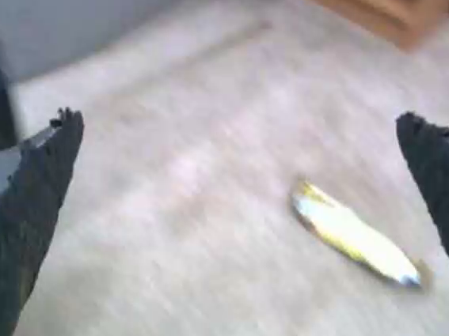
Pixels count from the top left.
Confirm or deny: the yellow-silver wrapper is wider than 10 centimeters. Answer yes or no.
no
